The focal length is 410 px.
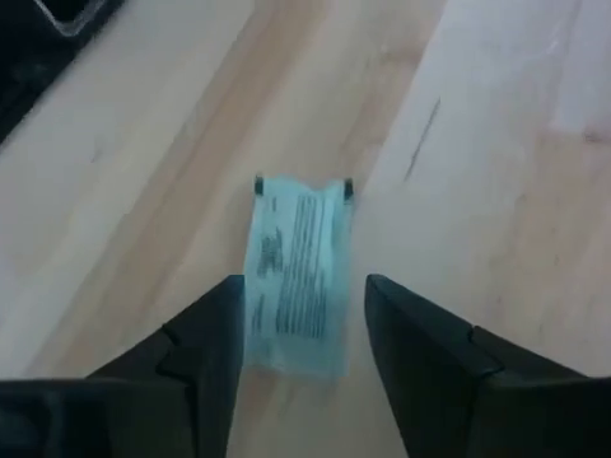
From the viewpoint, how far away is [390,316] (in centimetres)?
9.4

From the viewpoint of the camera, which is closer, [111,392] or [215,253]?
[111,392]

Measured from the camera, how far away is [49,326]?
4.76 inches

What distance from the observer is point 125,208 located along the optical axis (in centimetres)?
13.8

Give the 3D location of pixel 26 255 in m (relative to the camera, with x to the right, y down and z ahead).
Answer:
(-0.095, 0.009, 0.133)

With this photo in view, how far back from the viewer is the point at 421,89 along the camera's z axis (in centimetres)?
14.8

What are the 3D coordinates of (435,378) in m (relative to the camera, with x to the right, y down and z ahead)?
(0.023, 0.027, 0.076)

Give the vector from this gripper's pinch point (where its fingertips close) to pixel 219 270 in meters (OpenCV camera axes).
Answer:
(-0.028, -0.006, 0.015)

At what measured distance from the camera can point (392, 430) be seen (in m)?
0.102

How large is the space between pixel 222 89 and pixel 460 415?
0.442 feet

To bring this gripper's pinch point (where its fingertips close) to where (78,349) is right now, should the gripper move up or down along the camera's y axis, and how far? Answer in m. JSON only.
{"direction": "down", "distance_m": 0.017}

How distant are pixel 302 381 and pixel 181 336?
0.159 feet

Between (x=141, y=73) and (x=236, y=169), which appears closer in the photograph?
(x=236, y=169)

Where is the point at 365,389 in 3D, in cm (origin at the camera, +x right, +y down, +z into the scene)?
(1.5, 4.1, 10.7)

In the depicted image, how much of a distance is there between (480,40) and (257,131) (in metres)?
0.089

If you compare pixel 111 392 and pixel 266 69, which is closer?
pixel 111 392

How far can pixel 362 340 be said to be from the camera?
0.368ft

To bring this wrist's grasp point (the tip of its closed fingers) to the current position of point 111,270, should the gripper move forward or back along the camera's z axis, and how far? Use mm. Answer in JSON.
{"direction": "forward", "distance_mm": 18}

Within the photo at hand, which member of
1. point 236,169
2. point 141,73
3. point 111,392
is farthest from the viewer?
point 141,73

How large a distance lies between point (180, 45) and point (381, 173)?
0.342 feet

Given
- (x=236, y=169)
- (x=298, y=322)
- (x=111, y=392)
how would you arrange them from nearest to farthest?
(x=111, y=392) → (x=298, y=322) → (x=236, y=169)

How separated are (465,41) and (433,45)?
1.1 cm

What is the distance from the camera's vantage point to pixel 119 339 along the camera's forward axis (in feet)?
0.386

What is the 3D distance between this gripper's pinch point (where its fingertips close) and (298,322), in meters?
0.008

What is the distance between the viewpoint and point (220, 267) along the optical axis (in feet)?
0.409

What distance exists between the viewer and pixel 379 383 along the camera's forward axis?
0.107 metres
